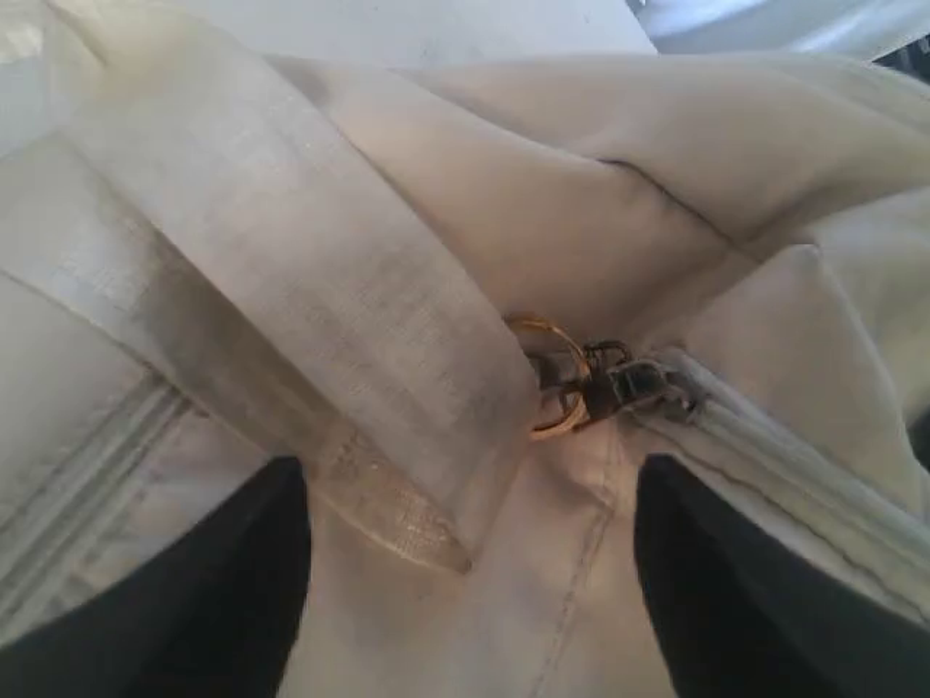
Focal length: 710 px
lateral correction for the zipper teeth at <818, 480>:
Right.
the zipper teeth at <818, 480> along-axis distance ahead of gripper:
2.2 centimeters.
